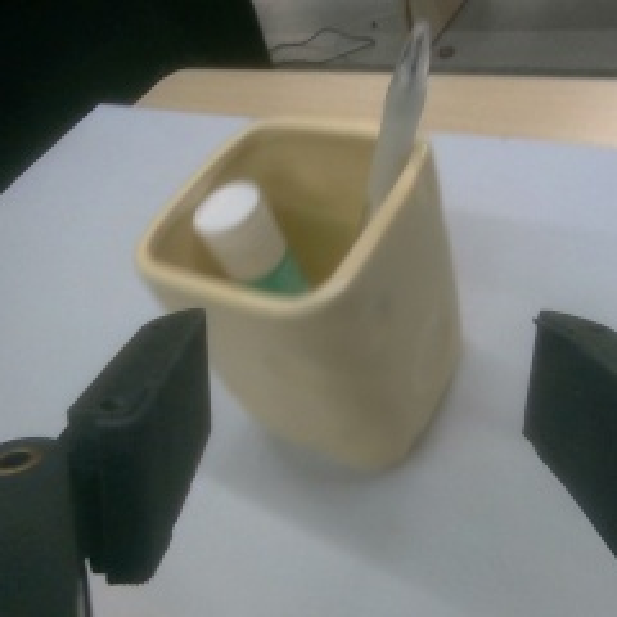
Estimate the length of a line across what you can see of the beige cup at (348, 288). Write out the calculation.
True span ≈ 12.6 cm
Edges: (216, 156), (445, 385)
Span in the image = √((445 - 216)² + (385 - 156)²) = 324 px
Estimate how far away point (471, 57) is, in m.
1.676
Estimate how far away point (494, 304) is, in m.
0.266
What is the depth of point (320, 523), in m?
0.224
